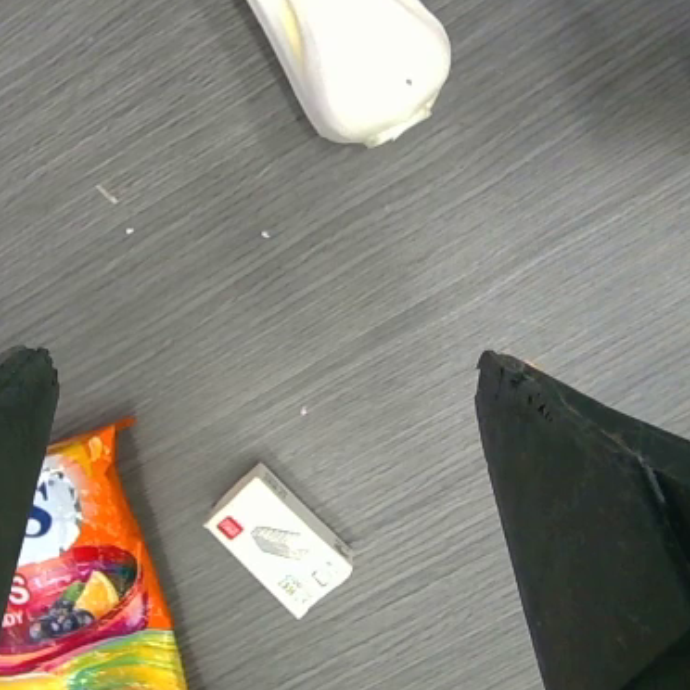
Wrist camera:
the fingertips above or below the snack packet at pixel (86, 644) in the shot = above
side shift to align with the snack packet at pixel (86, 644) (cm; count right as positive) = -7.2
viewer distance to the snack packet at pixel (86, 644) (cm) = 28.2
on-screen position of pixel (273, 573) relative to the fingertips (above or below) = below
